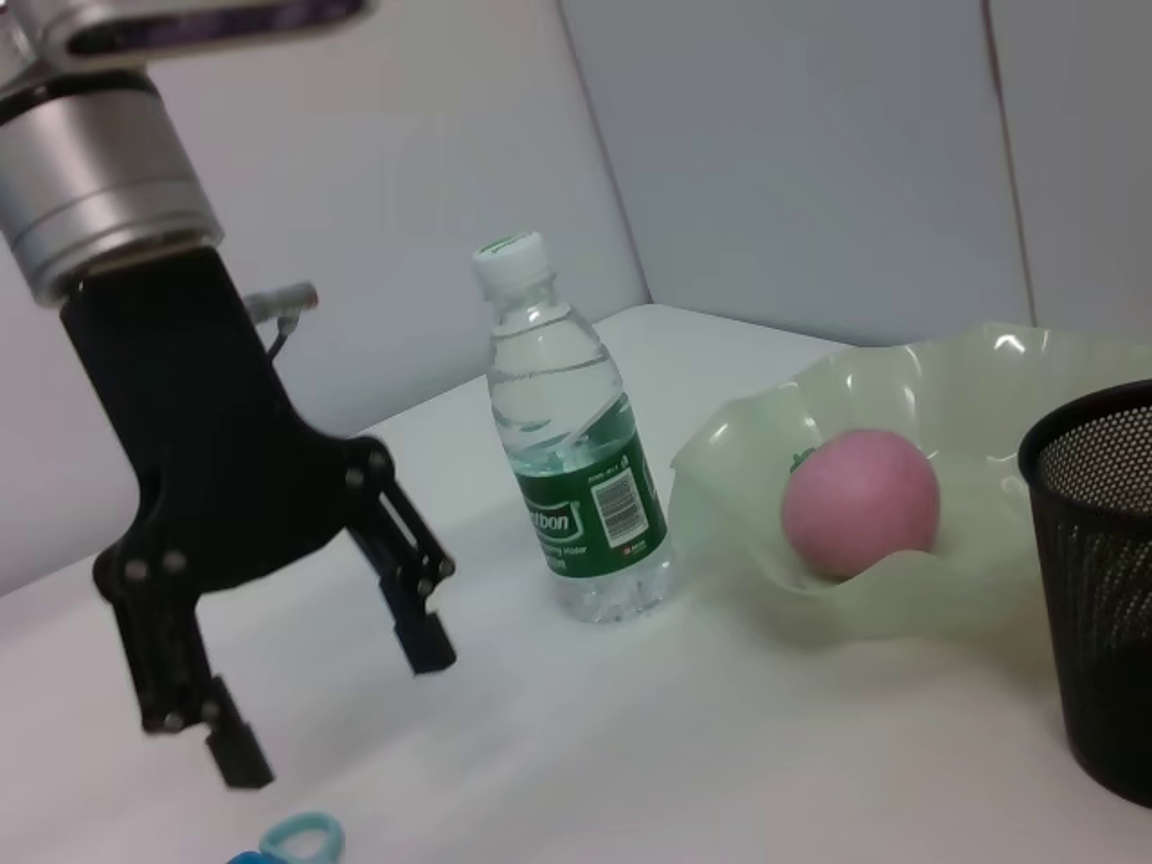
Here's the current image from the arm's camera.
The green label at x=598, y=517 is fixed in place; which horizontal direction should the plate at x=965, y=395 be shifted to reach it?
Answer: left
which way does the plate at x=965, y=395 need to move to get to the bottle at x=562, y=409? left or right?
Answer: left
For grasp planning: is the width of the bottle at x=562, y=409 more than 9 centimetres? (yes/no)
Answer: No.
